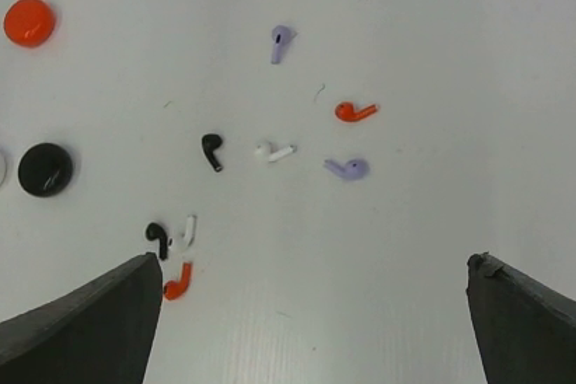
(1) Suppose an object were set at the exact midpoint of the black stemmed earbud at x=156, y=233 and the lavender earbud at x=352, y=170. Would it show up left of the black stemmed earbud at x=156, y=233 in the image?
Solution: no
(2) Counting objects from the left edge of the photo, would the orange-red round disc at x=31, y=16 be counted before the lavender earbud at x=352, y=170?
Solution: yes
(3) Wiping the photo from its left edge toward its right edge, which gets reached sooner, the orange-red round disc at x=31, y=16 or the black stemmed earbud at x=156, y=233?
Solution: the orange-red round disc
